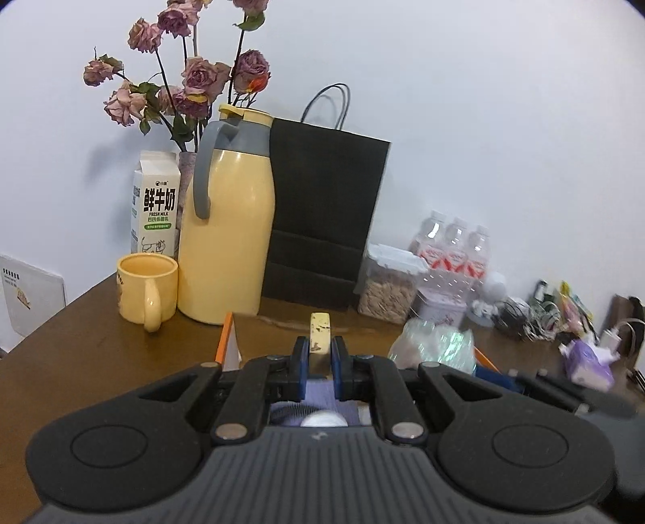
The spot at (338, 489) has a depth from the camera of 4.3 cm.
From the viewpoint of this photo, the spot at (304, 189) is 51.7 cm away.
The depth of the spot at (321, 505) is 3.9 cm.
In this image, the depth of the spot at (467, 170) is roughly 60.7 cm.
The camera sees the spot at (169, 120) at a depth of 45.8 cm.
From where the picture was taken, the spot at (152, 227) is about 45.5 cm away.
